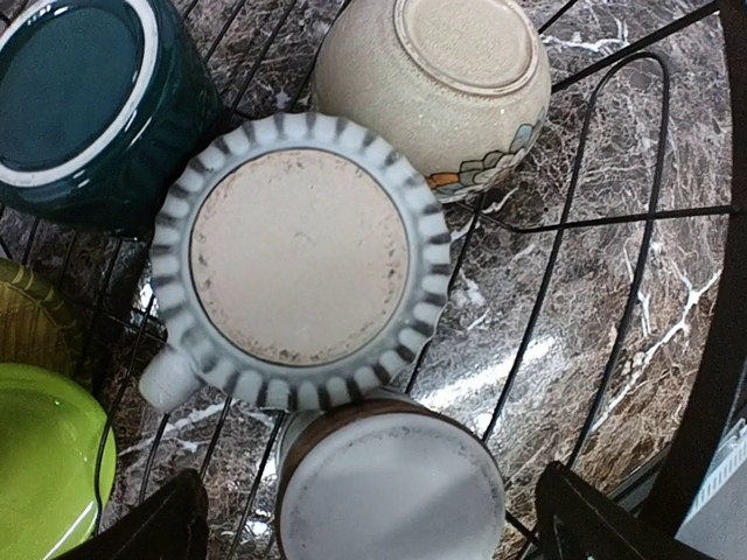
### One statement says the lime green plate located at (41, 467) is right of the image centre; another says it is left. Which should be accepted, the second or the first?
the second

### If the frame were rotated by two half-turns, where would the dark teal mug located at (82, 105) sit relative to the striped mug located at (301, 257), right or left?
left

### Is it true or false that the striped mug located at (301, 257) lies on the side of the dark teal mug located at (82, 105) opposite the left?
true

